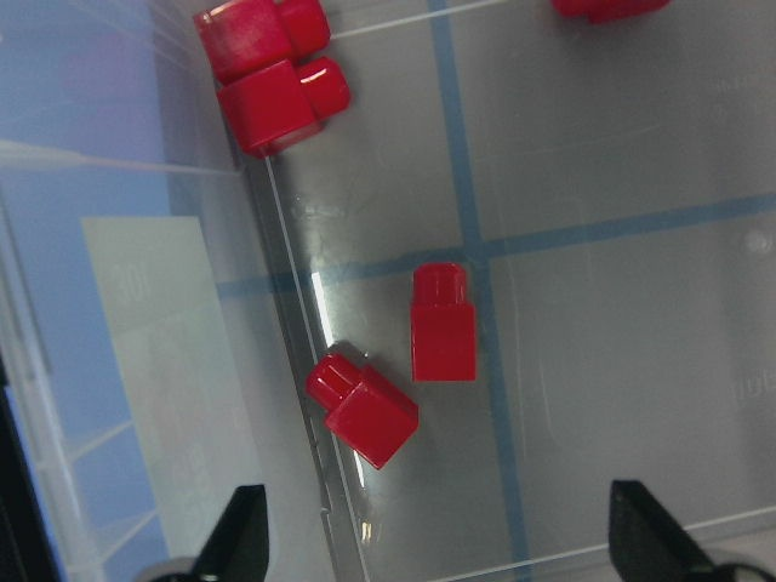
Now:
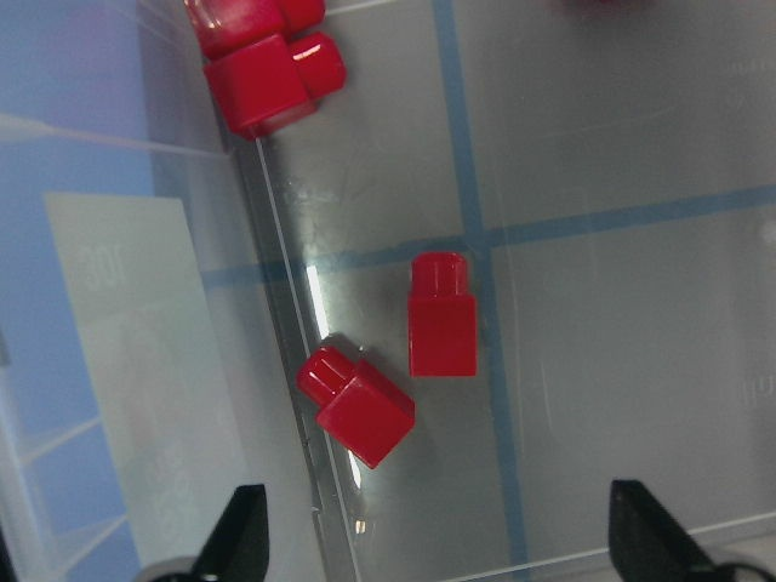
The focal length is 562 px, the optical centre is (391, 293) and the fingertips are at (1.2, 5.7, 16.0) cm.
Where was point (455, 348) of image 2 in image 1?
[455, 354]
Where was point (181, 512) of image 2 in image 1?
[203, 509]
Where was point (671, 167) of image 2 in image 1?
[662, 180]
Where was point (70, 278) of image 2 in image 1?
[104, 294]
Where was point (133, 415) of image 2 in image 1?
[161, 419]
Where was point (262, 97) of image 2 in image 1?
[271, 119]
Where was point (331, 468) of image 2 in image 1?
[339, 469]
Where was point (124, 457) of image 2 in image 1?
[153, 457]
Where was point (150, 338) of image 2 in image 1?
[174, 348]
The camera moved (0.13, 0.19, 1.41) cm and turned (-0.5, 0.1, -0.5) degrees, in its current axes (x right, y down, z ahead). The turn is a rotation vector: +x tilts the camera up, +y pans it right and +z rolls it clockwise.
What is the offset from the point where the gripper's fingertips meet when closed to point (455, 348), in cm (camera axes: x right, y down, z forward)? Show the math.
Same point in image 1: (455, 354)
Lens distortion: small
With the camera's turn undone = (455, 354) rotated by (0.5, -0.1, 0.5) degrees = (453, 350)
Shift in x = 453 - 455 = -2 px, too small to triangulate
Depth by eye ≈ 25.6 cm
Right of the camera = (x - centre x) × depth / focal length = (455 - 391) × 25.6 / 562 = 2.9 cm
Down from the camera = (y - centre y) × depth / focal length = (348 - 293) × 25.6 / 562 = 2.5 cm
Offset = (right, down, depth) - fingertips = (2.9, 2.5, 25.6) - (1.2, 5.7, 16.0) = (1.7, -3.2, 9.6) cm
Would closing now pinch that exact spot? no
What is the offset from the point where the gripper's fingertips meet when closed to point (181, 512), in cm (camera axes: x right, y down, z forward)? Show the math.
Same point in image 1: (203, 509)
Lens distortion: small
With the camera's turn undone = (203, 509) rotated by (0.5, -0.1, 0.5) degrees = (201, 502)
Shift in x = 201 - 181 = 20 px
Pixels from centre = 201 - 391 = -190 px
Depth = (focal length × move right - pixels from centre × move ahead) / shift = (562 × 0.13 - (-190) × 1.41) / 20 = (73.06 - (-267.9)) / 20 = 340.96 / 20 = 17.0 cm
Right of the camera = (x - centre x) × depth / focal length = (181 - 391) × 17.0 / 562 = -6.4 cm
Down from the camera = (y - centre y) × depth / focal length = (512 - 293) × 17.0 / 562 = 6.6 cm
Offset = (right, down, depth) - fingertips = (-6.4, 6.6, 17.0) - (1.2, 5.7, 16.0) = (-7.6, 0.9, 1.0) cm
Would closing now pinch that exact spot? no
